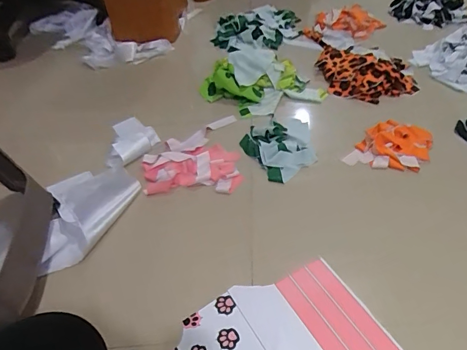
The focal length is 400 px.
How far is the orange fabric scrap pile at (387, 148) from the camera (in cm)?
91.1
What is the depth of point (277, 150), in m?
0.917
